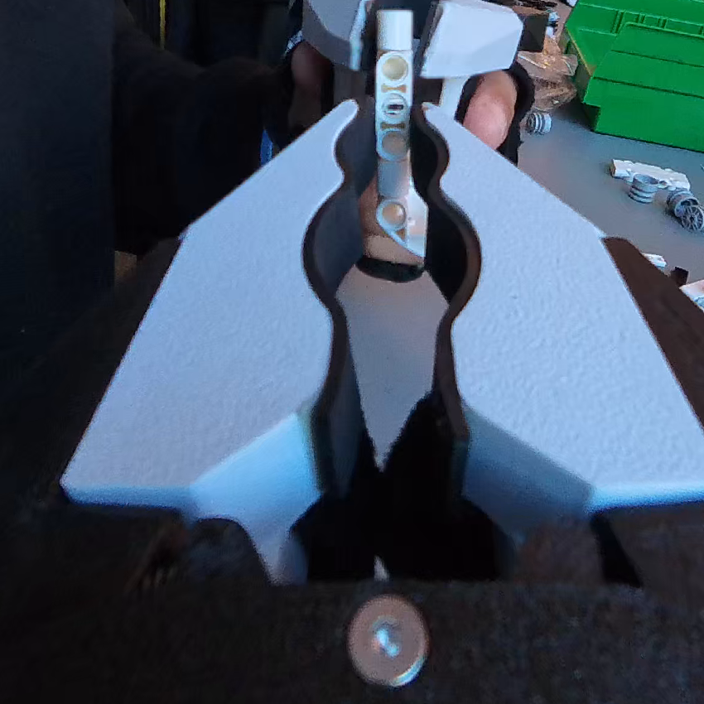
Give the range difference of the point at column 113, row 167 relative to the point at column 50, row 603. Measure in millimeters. 277 millimeters.
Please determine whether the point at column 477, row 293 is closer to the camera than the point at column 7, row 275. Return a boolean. True
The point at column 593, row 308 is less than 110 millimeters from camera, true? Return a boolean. True
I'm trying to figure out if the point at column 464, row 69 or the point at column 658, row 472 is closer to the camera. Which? The point at column 658, row 472.
